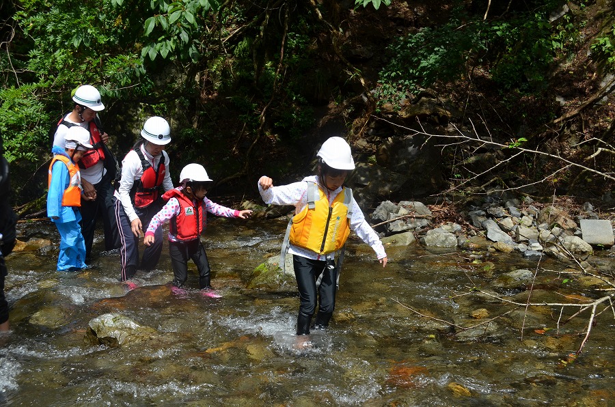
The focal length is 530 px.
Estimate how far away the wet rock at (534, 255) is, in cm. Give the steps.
Endpoints: (523, 251), (543, 255)
Actual span ≈ 27.6 cm
Apparent span = √((543 − 523)² + (255 − 251)²) = 20 px
Depth = focal length × actual span / apparent span = 530 × 27.6 / 20 = 731.4 cm
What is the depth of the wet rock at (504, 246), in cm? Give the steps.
Endpoints: (493, 243), (513, 250)
Actual span ≈ 31.3 cm
Apparent span = √((513 − 493)² + (250 − 243)²) = 21 px
Depth = focal length × actual span / apparent span = 530 × 31.3 / 21 = 790.0 cm
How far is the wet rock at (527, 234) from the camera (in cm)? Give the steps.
Endpoints: (515, 233), (539, 233)
Actual span ≈ 36.0 cm
Apparent span = 539 − 515 = 24 px
Depth = focal length × actual span / apparent span = 530 × 36.0 / 24 = 795.0 cm
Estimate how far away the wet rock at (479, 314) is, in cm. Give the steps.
Endpoints: (470, 315), (488, 312)
Actual span ≈ 19.1 cm
Apparent span = √((488 − 470)² + (315 − 312)²) = 18 px
Depth = focal length × actual span / apparent span = 530 × 19.1 / 18 = 562.4 cm
